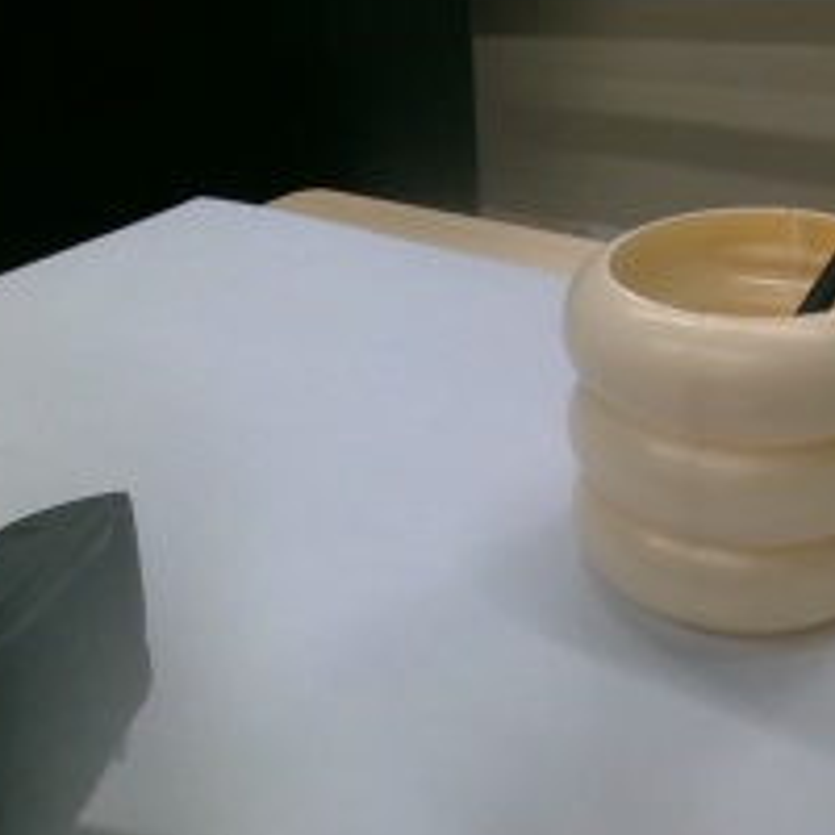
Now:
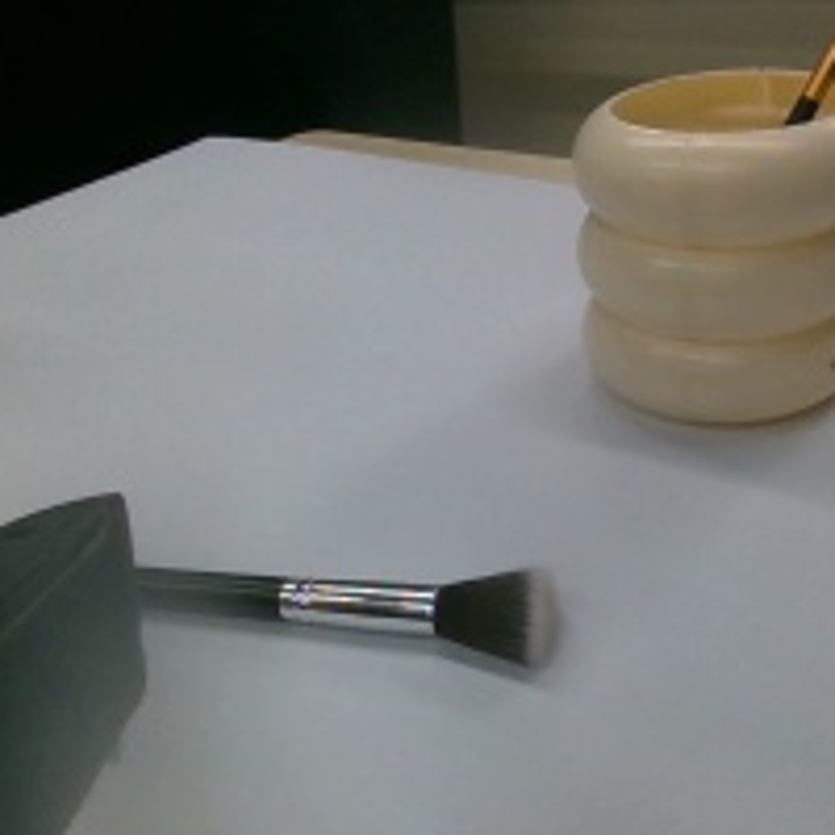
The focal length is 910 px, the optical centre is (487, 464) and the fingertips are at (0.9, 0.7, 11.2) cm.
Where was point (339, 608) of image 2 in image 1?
out of view
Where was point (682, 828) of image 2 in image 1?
out of view
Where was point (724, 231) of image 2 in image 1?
[739, 431]
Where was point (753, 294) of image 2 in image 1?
[773, 498]
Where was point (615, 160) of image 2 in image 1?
[612, 331]
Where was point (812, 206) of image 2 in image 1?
out of view
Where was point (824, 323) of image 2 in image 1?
out of view
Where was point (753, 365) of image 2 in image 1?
[771, 572]
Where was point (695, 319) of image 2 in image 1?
[702, 520]
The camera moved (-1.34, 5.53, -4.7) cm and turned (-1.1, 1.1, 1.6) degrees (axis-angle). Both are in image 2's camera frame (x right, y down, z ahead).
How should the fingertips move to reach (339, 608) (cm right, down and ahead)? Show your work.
Same point in image 1: out of view, so can't triangulate
Depth ~ 24.9 cm
Right of the camera = (x - centre x) * depth / focal length = (339 - 487) * 24.9 / 910 = -4.0 cm
Down from the camera = (y - centre y) * depth / focal length = (608 - 464) * 24.9 / 910 = 3.9 cm
From the fingertips = (right, down, depth) - fingertips = (-4.0, 3.9, 24.9) - (0.9, 0.7, 11.2) = (-4.9, 3.2, 13.7) cm
Between the fingers? no
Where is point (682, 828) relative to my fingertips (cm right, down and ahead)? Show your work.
Same point in image 1: out of view, so can't triangulate
Depth ~ 19.2 cm
Right of the camera = (x - centre x) * depth / focal length = (682 - 487) * 19.2 / 910 = 4.1 cm
Down from the camera = (y - centre y) * depth / focal length = (828 - 464) * 19.2 / 910 = 7.7 cm
From the fingertips = (right, down, depth) - fingertips = (4.1, 7.7, 19.2) - (0.9, 0.7, 11.2) = (3.2, 7.0, 8.0) cm
Between the fingers? no
